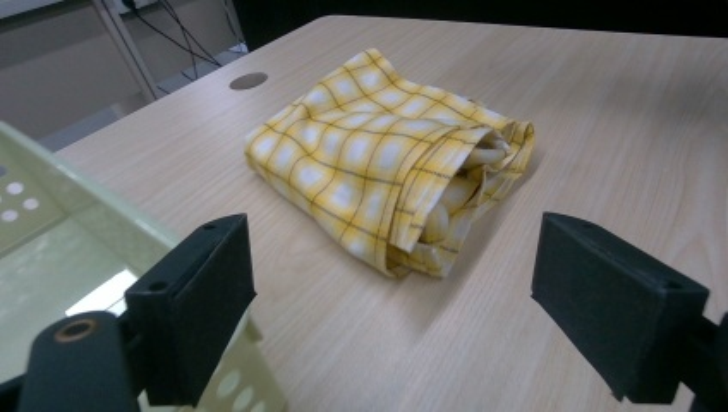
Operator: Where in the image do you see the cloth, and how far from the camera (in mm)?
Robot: (387, 158), 214 millimetres
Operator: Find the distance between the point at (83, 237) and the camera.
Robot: 278 millimetres
